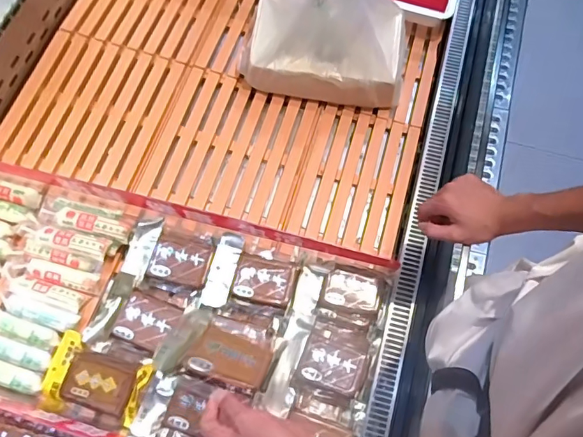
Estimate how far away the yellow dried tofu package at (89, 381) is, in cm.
73.5
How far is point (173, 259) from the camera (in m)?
0.789
